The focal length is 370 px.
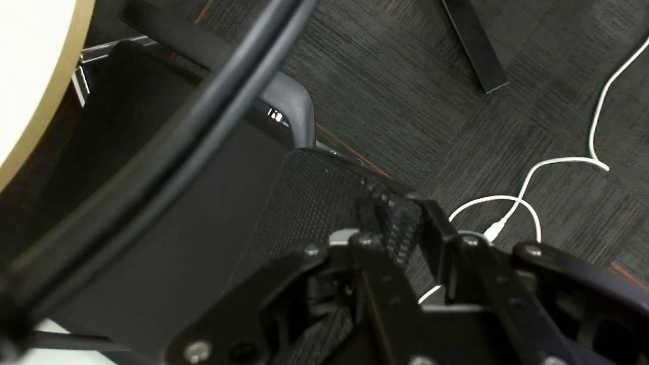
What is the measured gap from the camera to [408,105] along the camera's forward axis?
1081 mm

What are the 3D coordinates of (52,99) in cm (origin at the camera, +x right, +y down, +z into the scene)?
(-28.5, -8.7, 38.7)

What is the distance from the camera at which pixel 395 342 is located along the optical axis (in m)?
0.074

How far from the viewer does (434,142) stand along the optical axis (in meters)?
1.090

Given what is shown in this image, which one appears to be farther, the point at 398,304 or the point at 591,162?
the point at 591,162

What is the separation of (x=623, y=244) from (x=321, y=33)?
110.3 cm

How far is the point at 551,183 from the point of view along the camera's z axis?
1.114 m

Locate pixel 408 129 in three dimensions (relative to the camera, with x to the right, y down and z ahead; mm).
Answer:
(237, -158, 1085)

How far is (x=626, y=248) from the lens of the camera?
1128 mm

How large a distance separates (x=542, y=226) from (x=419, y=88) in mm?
559

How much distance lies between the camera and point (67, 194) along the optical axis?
498mm

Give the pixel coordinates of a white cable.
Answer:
(519, 199)

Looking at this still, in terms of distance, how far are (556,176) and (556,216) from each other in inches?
4.81

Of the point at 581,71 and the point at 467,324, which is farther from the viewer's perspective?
the point at 581,71

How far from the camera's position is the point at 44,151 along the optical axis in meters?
1.087

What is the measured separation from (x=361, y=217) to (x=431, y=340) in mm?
79

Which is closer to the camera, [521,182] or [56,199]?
[56,199]

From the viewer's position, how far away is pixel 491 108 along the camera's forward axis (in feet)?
3.581
